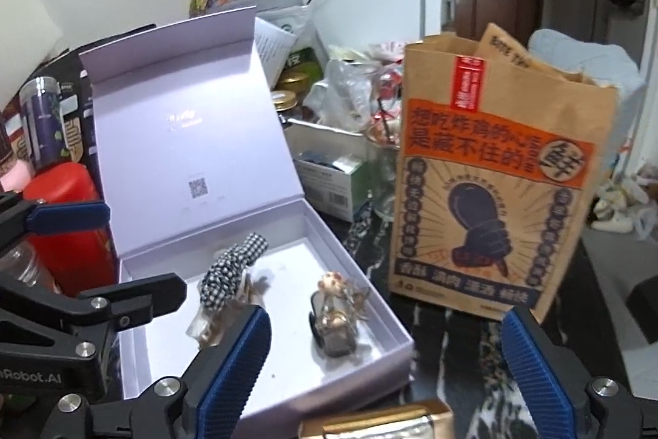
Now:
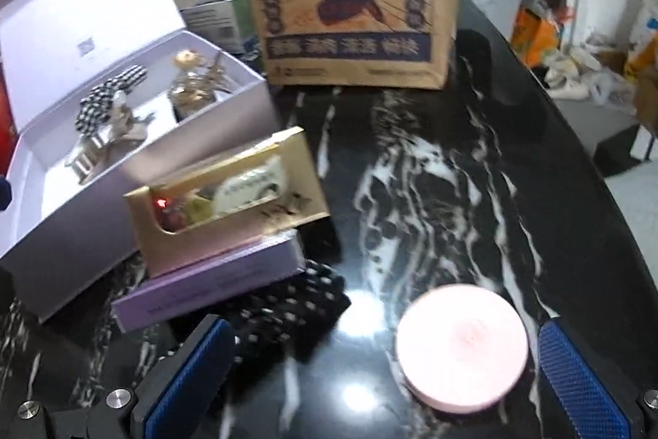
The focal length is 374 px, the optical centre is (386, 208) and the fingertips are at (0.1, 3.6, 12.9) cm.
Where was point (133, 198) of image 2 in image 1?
out of view
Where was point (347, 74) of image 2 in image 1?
[461, 303]
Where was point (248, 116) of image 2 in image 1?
[395, 367]
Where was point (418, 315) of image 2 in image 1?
out of view
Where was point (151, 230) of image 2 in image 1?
out of view
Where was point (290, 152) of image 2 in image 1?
[440, 426]
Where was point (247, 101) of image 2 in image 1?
[396, 357]
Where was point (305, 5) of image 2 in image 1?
[441, 245]
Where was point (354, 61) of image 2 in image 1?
[471, 297]
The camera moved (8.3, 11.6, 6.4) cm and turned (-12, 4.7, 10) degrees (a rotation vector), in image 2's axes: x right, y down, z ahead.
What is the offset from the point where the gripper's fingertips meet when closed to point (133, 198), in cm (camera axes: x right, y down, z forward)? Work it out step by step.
Same point in image 1: out of view, so can't triangulate
Depth by eye ~ 15.6 cm
Right of the camera ~ -12.7 cm
Down from the camera ~ -0.5 cm
From the fingertips = (right, down, depth) - fingertips = (-12.7, -0.5, 15.6) - (0.1, 3.6, 12.9) = (-12.8, -4.1, 2.7) cm
Between the fingers? no
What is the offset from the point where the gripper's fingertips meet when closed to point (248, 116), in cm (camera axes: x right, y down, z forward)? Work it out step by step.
Same point in image 1: (395, 367)
Lens distortion: too large to triangulate
Depth by eye ~ 21.4 cm
Right of the camera ~ -8.5 cm
Down from the camera ~ -5.7 cm
From the fingertips = (right, down, depth) - fingertips = (-8.5, -5.7, 21.4) - (0.1, 3.6, 12.9) = (-8.6, -9.3, 8.5) cm
Between the fingers? no
